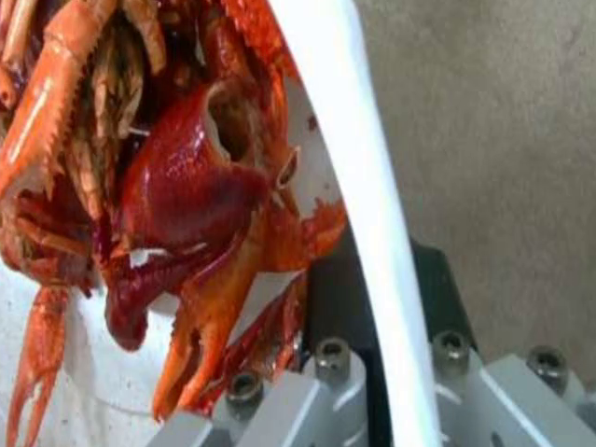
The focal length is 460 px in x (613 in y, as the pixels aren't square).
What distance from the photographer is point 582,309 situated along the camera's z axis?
2.285 feet

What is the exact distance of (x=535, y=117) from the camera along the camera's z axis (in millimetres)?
651

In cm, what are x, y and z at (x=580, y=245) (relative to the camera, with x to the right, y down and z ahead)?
(43.9, 2.7, 67.0)

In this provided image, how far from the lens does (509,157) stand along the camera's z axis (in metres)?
0.685

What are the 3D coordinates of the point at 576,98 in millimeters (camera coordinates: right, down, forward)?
(402, -134, 619)

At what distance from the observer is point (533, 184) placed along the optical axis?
2.226ft

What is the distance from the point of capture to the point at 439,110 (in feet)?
2.354

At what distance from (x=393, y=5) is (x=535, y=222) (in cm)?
34.3

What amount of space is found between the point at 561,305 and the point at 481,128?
25.4 centimetres

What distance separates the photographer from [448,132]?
72.1 cm

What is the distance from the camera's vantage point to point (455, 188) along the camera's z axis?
73.8cm

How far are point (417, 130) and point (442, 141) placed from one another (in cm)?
4.4

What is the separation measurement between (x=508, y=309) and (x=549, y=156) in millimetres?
210

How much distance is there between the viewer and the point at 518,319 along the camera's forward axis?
0.749 meters

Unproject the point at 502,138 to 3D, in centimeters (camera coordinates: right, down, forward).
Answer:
(32.0, -9.8, 68.3)

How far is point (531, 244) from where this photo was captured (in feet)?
2.310

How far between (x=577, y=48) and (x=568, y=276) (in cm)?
26.6

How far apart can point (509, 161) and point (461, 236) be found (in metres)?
0.124
